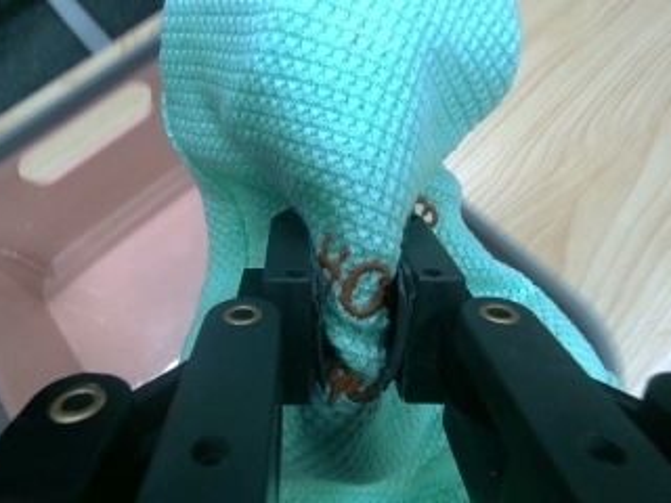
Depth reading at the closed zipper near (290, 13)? There isn't a closed zipper in this view.
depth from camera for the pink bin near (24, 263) approx. 27.0 centimeters
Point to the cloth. (338, 137)
